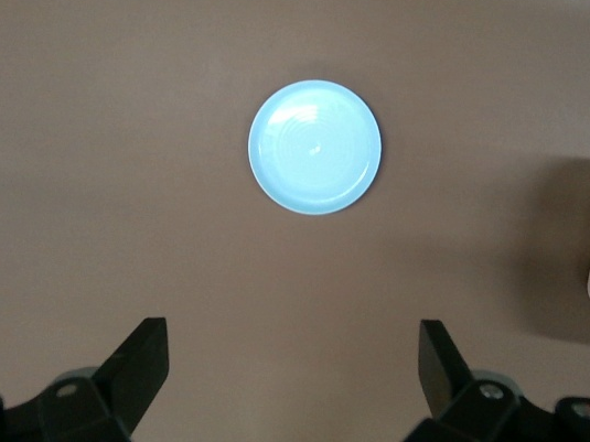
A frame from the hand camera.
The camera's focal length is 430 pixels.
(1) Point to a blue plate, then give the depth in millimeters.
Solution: (313,147), 608 millimetres
